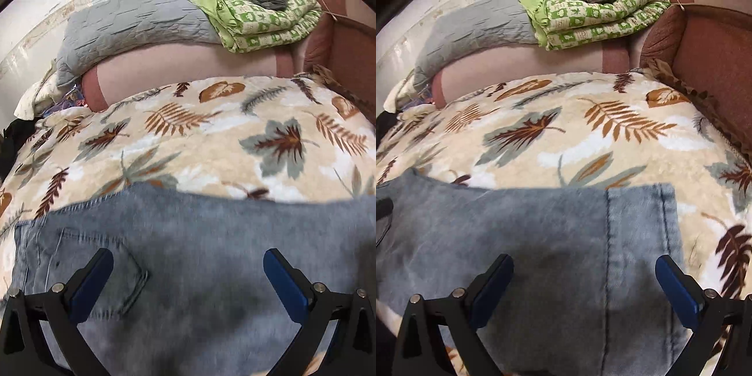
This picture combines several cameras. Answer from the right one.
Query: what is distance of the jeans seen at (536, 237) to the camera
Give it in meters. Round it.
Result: 0.15
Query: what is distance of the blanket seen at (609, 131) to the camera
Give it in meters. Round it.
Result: 0.26
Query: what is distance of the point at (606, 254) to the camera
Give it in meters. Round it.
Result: 0.13
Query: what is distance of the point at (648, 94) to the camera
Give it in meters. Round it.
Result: 0.36
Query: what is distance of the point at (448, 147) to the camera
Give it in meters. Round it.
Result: 0.31
